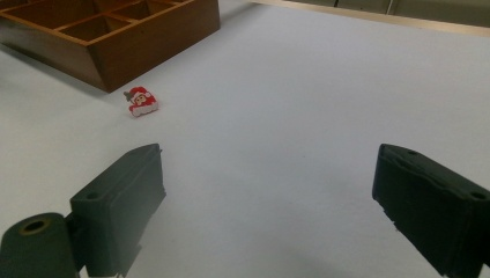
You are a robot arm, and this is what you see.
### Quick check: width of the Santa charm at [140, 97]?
2.0 cm.

